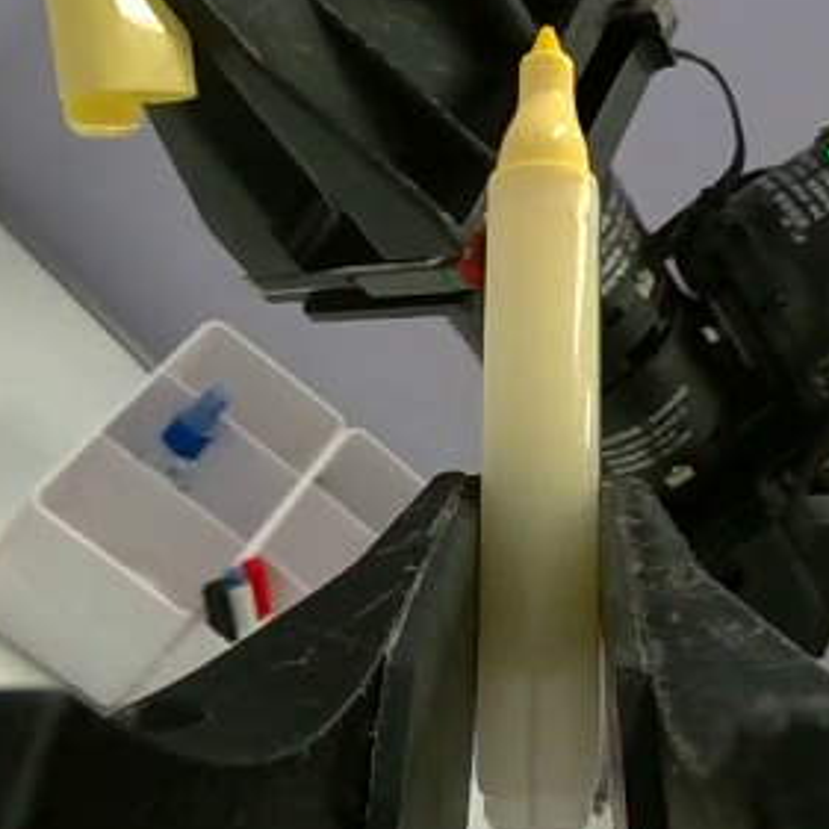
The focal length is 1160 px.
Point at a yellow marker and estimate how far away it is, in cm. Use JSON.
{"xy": [535, 750], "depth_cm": 4.1}
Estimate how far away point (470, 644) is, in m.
0.09
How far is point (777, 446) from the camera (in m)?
0.33
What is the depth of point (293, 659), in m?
0.09
